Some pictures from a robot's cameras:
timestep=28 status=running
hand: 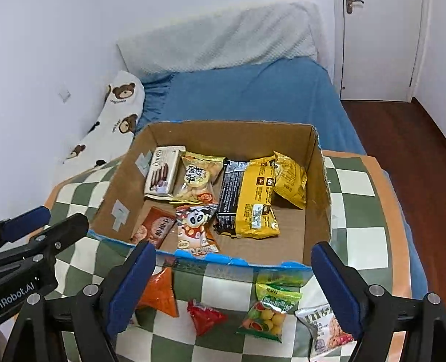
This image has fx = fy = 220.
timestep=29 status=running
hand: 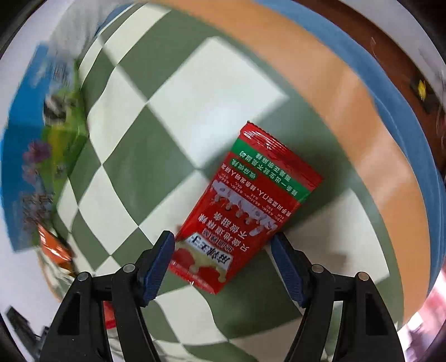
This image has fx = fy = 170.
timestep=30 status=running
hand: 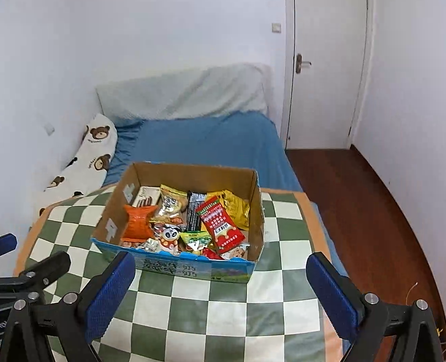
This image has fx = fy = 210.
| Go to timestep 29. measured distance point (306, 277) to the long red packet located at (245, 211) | 0.048 m |
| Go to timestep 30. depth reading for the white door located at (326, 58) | 1.409 m |
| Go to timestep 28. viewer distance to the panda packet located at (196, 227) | 0.349 m |
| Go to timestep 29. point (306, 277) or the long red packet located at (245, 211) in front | Point (306, 277) |
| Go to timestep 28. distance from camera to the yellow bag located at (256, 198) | 0.353 m |
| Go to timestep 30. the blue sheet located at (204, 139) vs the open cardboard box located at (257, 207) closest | The open cardboard box |
